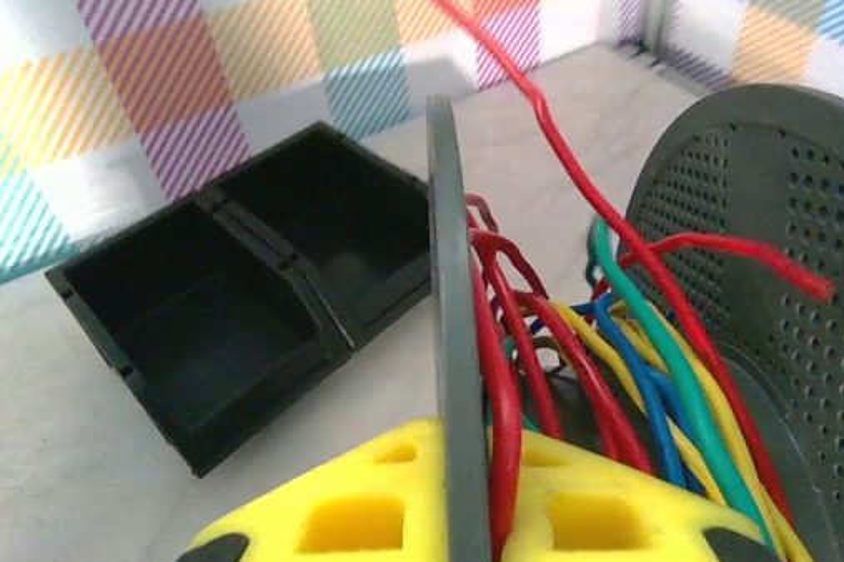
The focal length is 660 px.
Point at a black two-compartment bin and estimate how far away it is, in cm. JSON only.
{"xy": [225, 303], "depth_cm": 52.2}
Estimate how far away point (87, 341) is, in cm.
50.2
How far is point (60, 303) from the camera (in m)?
0.53
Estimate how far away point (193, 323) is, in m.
0.51
